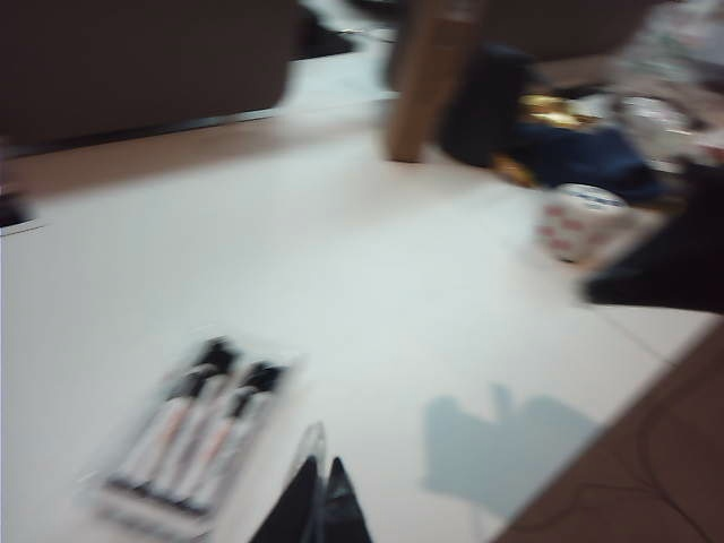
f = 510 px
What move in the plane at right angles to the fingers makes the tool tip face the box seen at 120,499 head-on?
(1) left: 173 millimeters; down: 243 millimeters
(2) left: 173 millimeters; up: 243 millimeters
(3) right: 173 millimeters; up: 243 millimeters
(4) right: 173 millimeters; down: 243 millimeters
(1) left: 173 millimeters; down: 243 millimeters
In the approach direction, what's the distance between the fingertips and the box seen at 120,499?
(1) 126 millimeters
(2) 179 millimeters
(2) 179 millimeters
